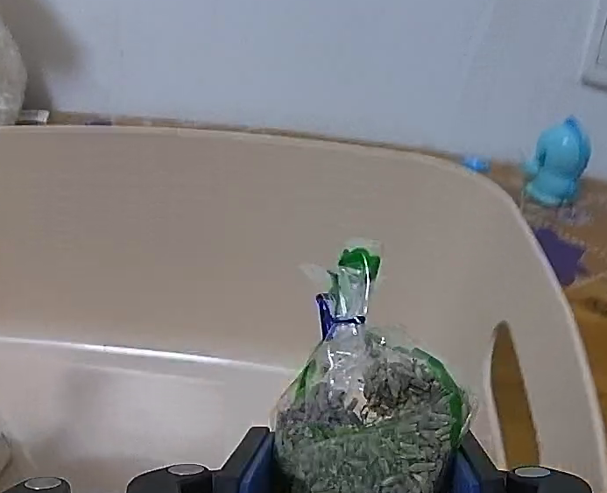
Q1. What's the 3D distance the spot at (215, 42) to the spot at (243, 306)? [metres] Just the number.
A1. 0.345

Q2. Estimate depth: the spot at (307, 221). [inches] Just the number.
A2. 11.2

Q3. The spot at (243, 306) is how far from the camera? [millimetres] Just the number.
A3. 308

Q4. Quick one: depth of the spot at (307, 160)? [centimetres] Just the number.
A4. 27.3

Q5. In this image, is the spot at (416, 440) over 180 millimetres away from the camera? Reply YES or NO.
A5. NO

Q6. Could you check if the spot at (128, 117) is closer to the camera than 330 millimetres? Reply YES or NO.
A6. NO

